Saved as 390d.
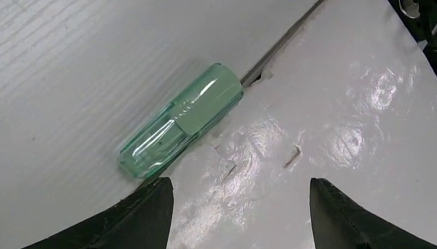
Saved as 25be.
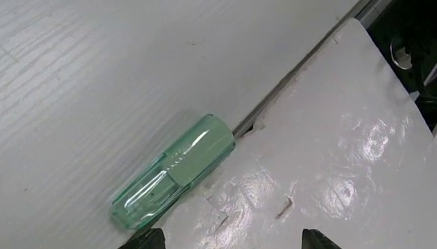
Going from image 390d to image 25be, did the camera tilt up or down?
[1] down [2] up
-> [2] up
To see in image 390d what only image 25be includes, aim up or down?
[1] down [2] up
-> [2] up
